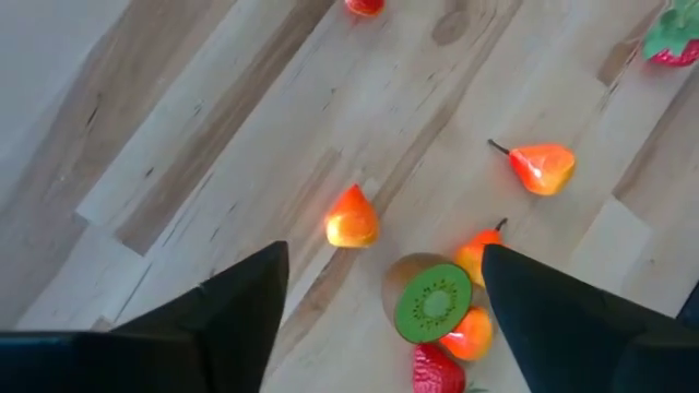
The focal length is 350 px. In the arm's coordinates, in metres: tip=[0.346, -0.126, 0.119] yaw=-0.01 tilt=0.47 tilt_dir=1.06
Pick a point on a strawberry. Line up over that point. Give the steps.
Strawberry: pixel (439, 372)
Spot straight below the gripper: (335, 243)
Gap right in the image ~ 0.061 m
Gap up in the image ~ -0.074 m
Image right, in the arm's axes = (cos(yaw), sin(yaw)) = (cos(-0.01), sin(-0.01)) = (1.000, -0.010)
Image up, in the arm's axes = (-sin(yaw), cos(yaw)) = (0.010, 1.000)
Move = gap right * image right + gap up * image up = 0.061 * (1.000, -0.010) + (-0.074) * (0.010, 1.000) = (0.060, -0.075) m
Goal = tip + move = (0.346, -0.126) + (0.060, -0.075) = (0.406, -0.201) m
Distance to move = sqrt(0.060**2 + (-0.075)**2) = 0.096 m
Lined up already (within 0.02 m)? 0.096 >= 0.02, so no
